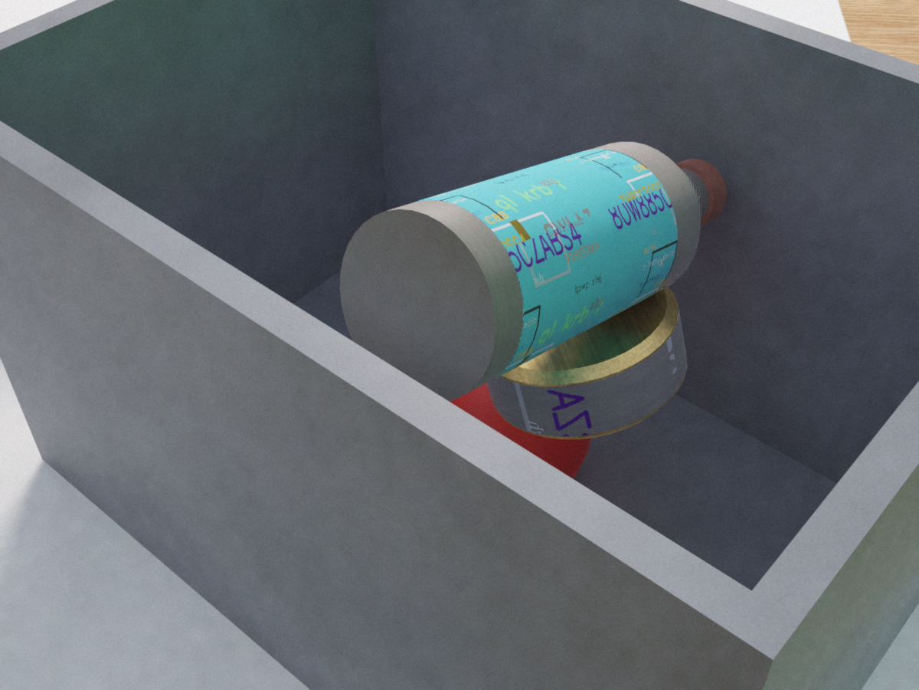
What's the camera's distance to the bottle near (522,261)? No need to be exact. Approx. 35cm
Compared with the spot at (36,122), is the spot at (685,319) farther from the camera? Yes
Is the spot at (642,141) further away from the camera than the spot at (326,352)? Yes
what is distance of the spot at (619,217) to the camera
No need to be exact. Approx. 39cm
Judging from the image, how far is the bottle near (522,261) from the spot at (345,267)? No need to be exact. Approx. 6cm
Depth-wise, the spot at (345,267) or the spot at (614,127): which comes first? The spot at (345,267)
